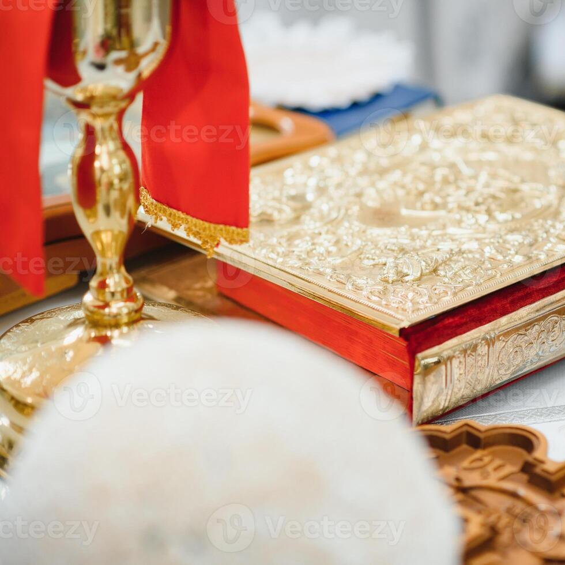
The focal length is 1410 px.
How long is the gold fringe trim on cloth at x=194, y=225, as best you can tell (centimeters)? 5.5 cm
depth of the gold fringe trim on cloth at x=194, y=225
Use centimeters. 69.7 cm
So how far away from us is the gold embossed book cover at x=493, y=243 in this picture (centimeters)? 76.2 cm
